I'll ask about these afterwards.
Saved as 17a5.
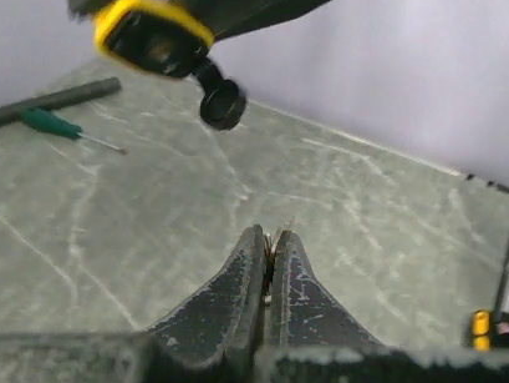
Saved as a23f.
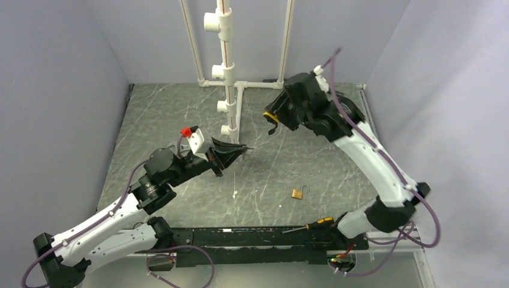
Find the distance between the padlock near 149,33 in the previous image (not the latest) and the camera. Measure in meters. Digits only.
0.215
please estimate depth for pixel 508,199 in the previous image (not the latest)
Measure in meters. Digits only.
0.705
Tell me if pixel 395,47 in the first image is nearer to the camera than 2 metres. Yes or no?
Yes
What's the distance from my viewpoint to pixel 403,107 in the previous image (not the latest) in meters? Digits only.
0.782
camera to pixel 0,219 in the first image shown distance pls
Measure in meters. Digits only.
0.636
